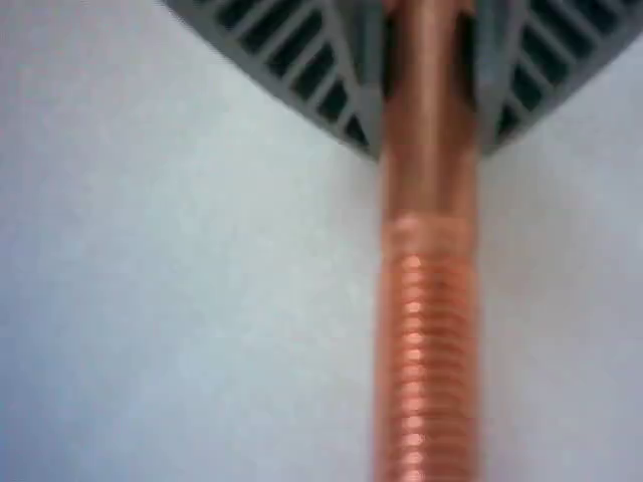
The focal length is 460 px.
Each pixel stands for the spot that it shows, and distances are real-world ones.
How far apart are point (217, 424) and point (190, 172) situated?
0.10 metres

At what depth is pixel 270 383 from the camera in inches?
6.07

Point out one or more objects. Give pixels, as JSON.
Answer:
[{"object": "bolt", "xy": [427, 332]}]

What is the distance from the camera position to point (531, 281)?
0.13 m

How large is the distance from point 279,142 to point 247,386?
0.09 metres

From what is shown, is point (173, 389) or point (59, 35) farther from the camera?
point (173, 389)

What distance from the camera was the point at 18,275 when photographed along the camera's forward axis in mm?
125

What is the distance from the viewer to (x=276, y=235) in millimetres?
118

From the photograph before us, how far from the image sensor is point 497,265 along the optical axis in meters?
0.13

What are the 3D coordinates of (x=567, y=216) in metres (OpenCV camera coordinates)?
(0.066, -0.005, 0.117)

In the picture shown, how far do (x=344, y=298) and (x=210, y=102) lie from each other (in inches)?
2.52

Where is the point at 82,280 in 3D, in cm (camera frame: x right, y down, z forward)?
(-6.2, 1.2, 12.6)

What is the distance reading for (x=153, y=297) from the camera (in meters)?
0.13

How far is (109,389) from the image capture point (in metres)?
0.15

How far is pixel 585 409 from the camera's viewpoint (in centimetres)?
16.6

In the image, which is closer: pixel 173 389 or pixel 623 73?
pixel 623 73

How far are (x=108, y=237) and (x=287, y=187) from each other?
49mm
